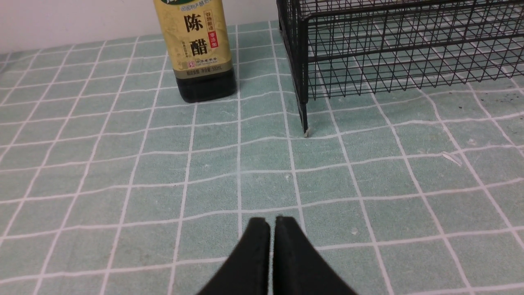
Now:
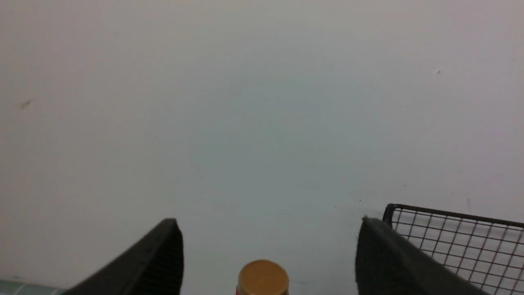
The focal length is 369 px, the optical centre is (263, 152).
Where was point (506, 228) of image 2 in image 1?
out of view
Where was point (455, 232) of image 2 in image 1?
out of view
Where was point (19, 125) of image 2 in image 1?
out of view
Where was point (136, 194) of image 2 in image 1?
out of view
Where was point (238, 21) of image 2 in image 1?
out of view
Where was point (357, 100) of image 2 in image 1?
out of view
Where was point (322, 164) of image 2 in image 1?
out of view
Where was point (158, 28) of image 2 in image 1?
out of view
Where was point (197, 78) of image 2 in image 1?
out of view
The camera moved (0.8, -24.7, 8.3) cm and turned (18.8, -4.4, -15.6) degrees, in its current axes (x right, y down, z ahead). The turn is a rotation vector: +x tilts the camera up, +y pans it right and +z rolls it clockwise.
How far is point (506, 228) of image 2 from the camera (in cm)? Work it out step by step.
Same point in image 1: out of view, so can't triangulate
Depth by eye ≈ 36.8 cm
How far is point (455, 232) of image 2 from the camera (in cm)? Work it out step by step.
Same point in image 1: out of view, so can't triangulate
Depth by eye ≈ 37.7 cm
